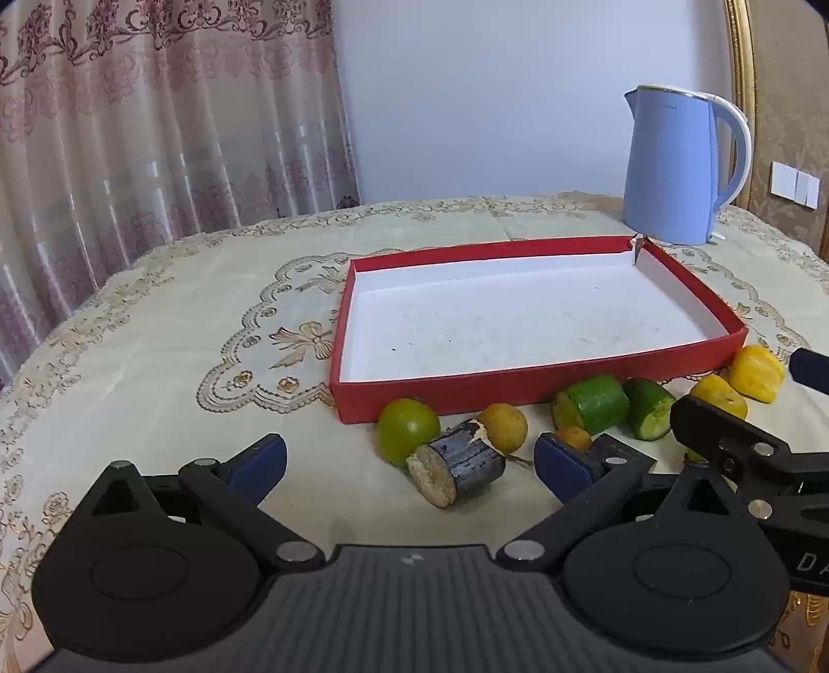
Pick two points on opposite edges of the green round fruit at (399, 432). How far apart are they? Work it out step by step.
Physical size ≈ 3.7 cm
Opposite edges: (378, 452), (428, 406)
Apparent size = sqrt((428 - 378)^2 + (452 - 406)^2) = 68 px
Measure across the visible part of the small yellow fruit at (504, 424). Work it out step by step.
Physical size ≈ 2.7 cm
Opposite edges: (493, 404), (518, 448)
Apparent size = sqrt((518 - 493)^2 + (448 - 404)^2) = 51 px
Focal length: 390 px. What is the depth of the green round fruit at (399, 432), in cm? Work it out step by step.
Depth = focal length * physical size / apparent size = 390 * 3.7 / 68 = 21.2 cm
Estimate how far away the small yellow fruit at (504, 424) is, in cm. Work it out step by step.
Depth = focal length * physical size / apparent size = 390 * 2.7 / 51 = 20.6 cm
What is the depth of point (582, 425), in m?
0.19
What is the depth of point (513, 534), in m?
0.16
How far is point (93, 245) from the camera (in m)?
0.61
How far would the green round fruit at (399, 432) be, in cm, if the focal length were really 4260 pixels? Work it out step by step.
Depth = focal length * physical size / apparent size = 4260 * 3.7 / 68 = 231.8 cm
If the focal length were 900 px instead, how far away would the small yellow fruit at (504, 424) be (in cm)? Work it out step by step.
Depth = focal length * physical size / apparent size = 900 * 2.7 / 51 = 47.6 cm
